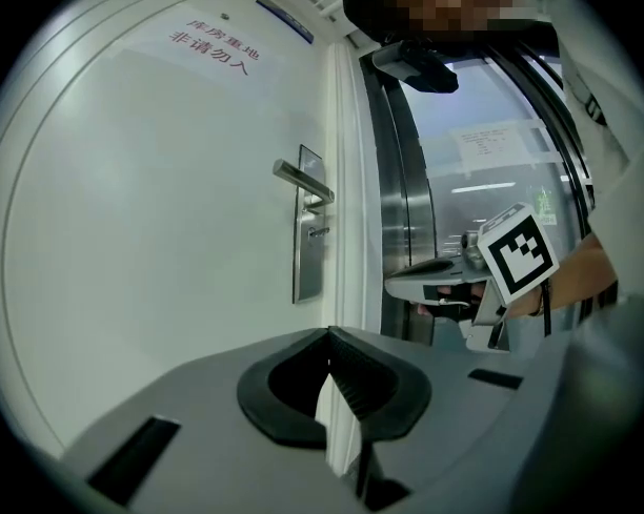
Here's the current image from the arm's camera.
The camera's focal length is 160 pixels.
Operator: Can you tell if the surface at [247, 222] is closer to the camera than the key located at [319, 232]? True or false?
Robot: true
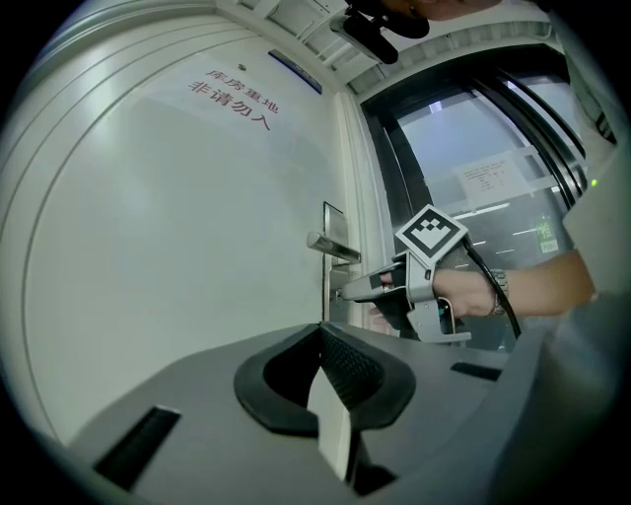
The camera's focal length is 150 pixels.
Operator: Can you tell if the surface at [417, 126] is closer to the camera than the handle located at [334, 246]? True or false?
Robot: false
